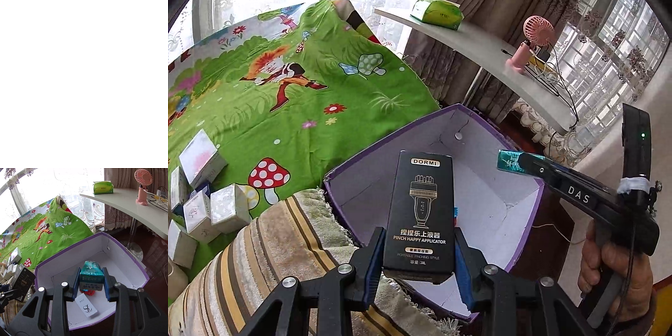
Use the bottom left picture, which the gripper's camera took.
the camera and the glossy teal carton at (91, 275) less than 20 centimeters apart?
yep
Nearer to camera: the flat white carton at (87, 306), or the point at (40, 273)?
flat white carton at (87, 306)
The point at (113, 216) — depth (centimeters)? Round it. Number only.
88
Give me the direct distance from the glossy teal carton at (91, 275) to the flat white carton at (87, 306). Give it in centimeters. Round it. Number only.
19
